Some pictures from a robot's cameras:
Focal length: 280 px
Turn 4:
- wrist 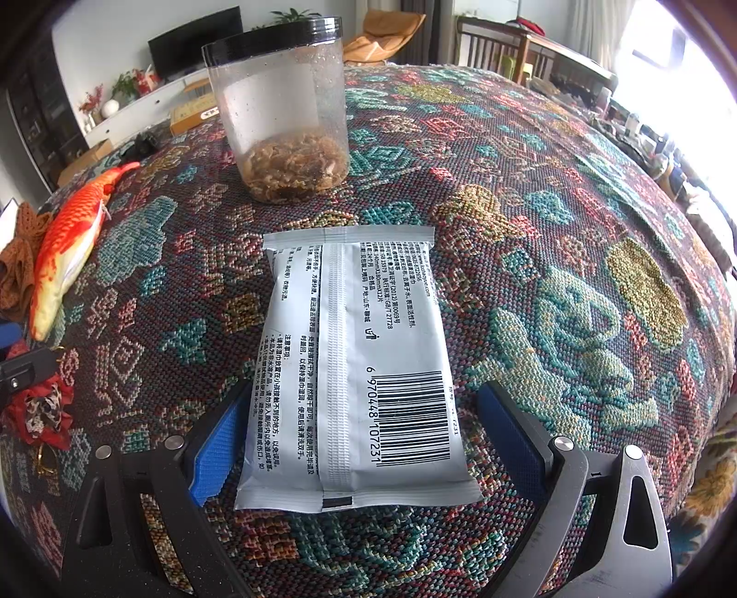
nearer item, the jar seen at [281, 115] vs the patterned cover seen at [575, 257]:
the jar
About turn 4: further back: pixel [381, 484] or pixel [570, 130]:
pixel [570, 130]
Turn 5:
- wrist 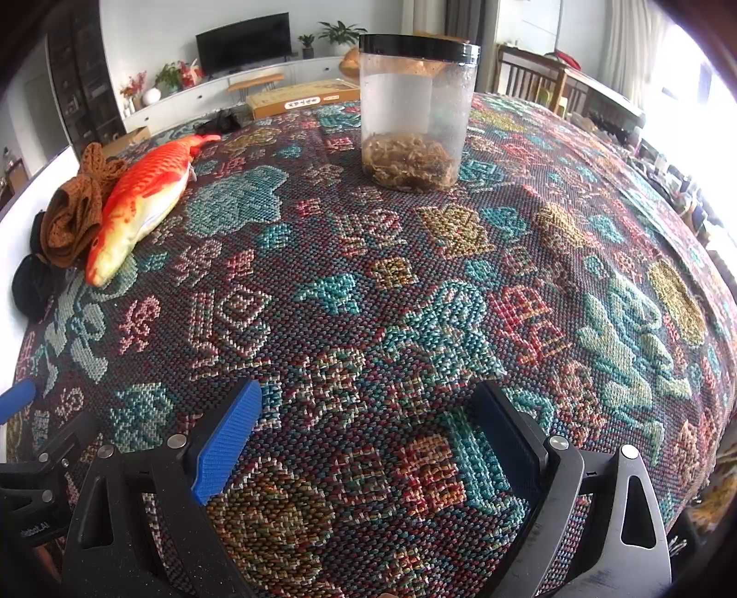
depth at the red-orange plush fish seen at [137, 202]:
16.1 cm
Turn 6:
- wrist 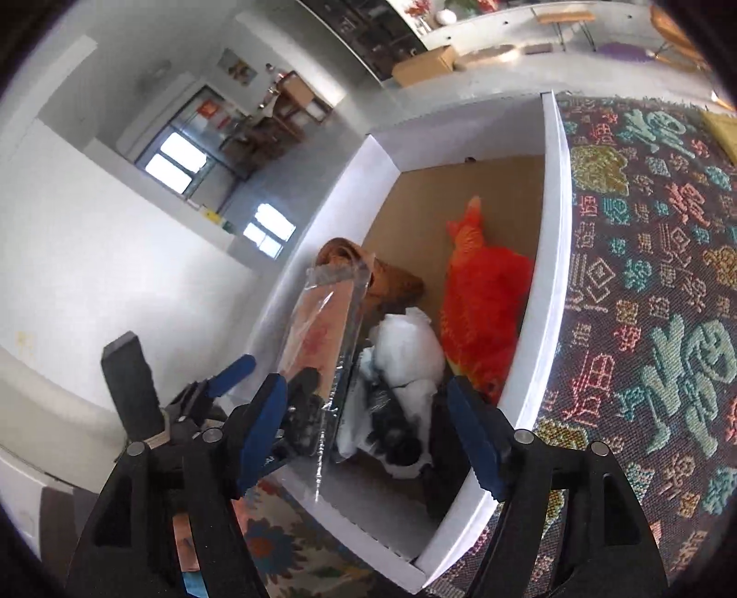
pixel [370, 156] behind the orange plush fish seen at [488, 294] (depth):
18.4 cm
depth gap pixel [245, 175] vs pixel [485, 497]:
393.7 cm
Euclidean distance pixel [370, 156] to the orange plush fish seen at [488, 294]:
29.0 cm
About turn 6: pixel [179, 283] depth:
165.2 cm
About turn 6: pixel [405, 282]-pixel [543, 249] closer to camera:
pixel [543, 249]
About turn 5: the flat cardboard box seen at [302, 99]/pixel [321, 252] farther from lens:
the flat cardboard box seen at [302, 99]
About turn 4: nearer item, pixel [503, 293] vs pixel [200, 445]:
pixel [200, 445]
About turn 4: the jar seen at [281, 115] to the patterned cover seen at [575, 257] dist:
20.9 cm
